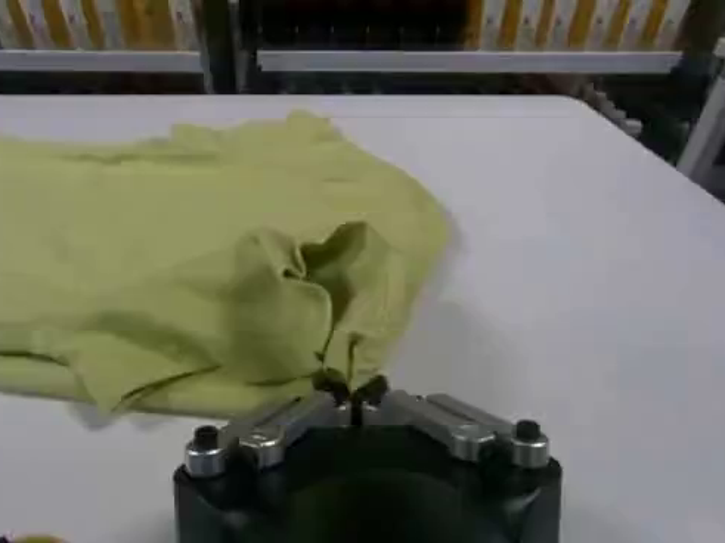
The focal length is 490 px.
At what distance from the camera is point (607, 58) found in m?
1.05

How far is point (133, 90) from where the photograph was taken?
116.4 centimetres

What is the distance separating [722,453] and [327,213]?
0.27m

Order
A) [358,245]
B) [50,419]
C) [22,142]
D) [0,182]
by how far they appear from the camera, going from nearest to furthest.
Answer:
1. [50,419]
2. [358,245]
3. [0,182]
4. [22,142]

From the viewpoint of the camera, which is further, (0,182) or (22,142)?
(22,142)

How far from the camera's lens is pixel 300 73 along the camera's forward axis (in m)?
1.15

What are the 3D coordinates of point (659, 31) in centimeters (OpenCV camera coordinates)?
(61.9, -50.0, 105.3)

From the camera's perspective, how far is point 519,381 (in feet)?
0.81

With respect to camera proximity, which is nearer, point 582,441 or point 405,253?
point 582,441

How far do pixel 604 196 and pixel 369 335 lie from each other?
0.27 m

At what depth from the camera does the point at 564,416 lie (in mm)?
230

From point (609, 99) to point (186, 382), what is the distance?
4.401 ft

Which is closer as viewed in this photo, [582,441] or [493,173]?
[582,441]

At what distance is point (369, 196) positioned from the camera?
38.9 cm

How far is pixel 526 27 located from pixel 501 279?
36.09 inches

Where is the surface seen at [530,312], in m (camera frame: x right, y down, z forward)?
(0.098, 0.024, 0.289)

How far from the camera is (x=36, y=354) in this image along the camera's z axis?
0.23 meters

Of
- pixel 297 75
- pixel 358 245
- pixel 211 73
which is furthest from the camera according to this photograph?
pixel 297 75

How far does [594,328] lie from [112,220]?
32.5 centimetres

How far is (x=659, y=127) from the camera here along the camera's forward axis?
116.8 centimetres

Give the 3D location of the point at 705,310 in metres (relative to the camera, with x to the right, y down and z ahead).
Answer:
(0.204, 0.023, 0.299)

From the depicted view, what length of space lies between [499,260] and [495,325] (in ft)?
0.22

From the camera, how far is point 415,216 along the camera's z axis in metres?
0.36
